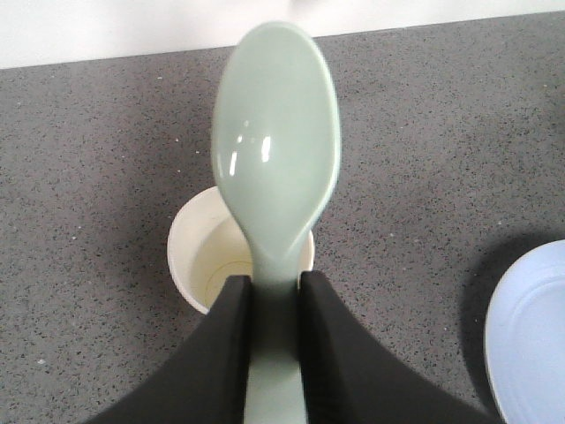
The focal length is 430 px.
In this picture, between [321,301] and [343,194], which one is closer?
[321,301]

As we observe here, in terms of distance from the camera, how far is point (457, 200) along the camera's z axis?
425mm

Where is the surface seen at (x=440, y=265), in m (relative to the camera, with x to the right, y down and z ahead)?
(0.152, 0.067, 0.393)

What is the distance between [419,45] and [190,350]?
0.518 metres

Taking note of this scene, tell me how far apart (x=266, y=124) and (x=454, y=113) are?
1.382 ft

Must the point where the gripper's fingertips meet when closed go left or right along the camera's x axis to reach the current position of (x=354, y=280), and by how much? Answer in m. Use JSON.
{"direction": "right", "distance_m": 0.072}

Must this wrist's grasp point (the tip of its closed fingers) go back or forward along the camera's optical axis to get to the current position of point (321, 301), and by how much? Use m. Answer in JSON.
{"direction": "back", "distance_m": 0.023}

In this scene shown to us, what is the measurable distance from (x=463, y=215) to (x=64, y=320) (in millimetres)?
365

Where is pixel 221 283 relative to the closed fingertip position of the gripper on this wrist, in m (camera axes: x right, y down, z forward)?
(-0.043, 0.049, 0.247)

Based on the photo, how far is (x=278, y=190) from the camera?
11.2 centimetres

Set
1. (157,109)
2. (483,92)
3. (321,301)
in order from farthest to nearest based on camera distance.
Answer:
(483,92) → (157,109) → (321,301)

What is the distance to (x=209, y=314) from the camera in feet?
0.306

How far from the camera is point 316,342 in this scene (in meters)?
0.089

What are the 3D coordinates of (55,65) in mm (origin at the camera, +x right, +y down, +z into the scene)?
(-228, -132, 464)

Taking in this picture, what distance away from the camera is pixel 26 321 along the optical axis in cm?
34.9

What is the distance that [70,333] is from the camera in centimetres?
34.7

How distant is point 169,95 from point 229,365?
16.42 inches

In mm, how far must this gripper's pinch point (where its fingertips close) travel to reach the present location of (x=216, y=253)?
224

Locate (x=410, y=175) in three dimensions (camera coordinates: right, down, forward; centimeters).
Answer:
(13.8, -1.5, 43.6)

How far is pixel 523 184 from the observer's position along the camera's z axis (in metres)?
0.439

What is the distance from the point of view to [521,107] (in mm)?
486

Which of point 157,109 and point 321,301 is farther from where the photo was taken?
point 157,109

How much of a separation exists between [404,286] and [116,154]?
0.294m

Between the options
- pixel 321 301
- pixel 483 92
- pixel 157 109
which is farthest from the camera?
pixel 483 92

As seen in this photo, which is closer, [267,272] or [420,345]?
[267,272]

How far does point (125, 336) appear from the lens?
1.144 feet

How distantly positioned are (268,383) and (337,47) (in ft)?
1.491
